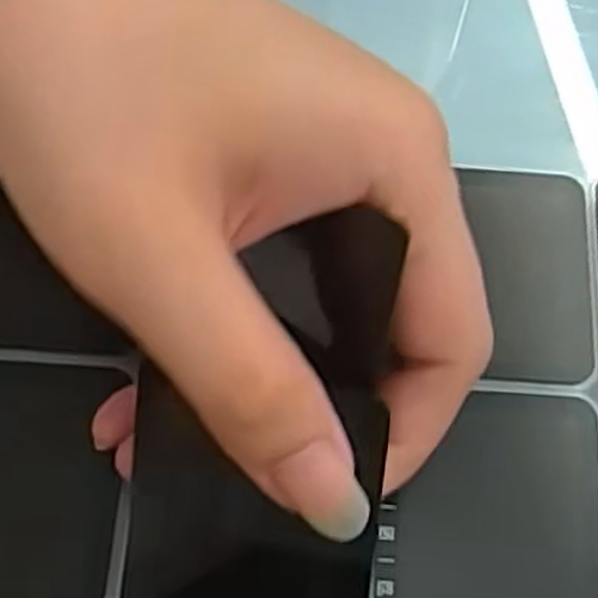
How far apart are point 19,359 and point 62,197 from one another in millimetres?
77

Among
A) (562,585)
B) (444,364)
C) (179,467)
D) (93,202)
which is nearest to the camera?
(93,202)

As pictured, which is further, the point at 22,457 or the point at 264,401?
the point at 22,457

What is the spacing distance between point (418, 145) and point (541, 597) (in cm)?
10.2

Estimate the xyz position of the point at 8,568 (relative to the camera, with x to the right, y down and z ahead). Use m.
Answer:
(-0.061, 0.057, 0.193)

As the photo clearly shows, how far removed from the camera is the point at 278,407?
15.3cm

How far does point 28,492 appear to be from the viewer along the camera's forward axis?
0.659 feet

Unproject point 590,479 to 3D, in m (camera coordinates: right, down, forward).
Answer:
(0.065, 0.040, 0.201)

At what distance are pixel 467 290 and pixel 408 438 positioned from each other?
1.22 inches

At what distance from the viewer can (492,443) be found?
8.05 inches

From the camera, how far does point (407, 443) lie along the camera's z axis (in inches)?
6.78

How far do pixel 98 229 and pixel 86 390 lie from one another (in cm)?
7.3

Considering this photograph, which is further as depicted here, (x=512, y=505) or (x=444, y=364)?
(x=512, y=505)

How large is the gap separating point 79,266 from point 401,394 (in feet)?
0.207

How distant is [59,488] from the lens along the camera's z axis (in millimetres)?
202

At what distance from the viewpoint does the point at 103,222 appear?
5.68 inches

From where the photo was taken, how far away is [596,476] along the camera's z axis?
7.90 inches

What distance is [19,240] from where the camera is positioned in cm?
22.4

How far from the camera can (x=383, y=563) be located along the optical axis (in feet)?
0.633

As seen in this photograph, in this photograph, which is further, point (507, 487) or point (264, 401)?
point (507, 487)

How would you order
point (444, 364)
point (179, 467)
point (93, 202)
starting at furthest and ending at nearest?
point (179, 467) → point (444, 364) → point (93, 202)

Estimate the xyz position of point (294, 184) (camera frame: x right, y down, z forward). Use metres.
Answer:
(-0.001, -0.019, 0.154)

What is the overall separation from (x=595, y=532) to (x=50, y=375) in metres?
0.127
